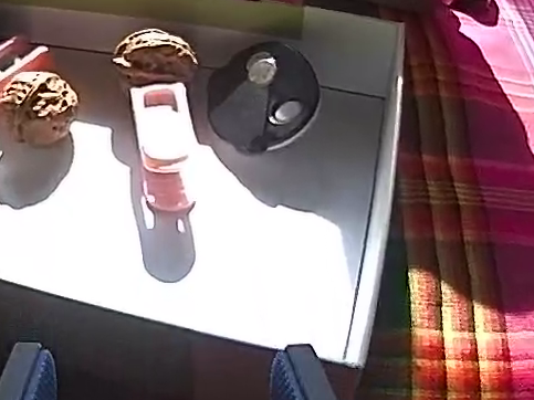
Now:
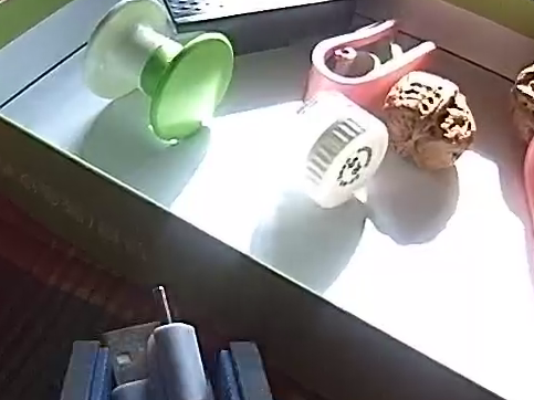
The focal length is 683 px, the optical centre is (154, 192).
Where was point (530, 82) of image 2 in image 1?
[122, 53]
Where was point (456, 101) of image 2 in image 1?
[49, 86]
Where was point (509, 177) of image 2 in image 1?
[120, 133]
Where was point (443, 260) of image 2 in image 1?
[57, 211]
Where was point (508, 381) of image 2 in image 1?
[109, 290]
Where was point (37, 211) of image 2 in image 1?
out of view
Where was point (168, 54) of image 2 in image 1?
out of view
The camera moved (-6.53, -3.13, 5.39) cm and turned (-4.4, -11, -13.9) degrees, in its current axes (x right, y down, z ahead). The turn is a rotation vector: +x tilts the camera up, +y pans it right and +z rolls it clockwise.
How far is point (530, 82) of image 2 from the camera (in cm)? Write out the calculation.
Same point in image 1: (122, 53)
Lens distortion: too large to triangulate
Depth by eye ≈ 18.3 cm
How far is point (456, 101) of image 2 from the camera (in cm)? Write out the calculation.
Same point in image 1: (49, 86)
Lens distortion: too large to triangulate
Depth by eye ≈ 17.8 cm
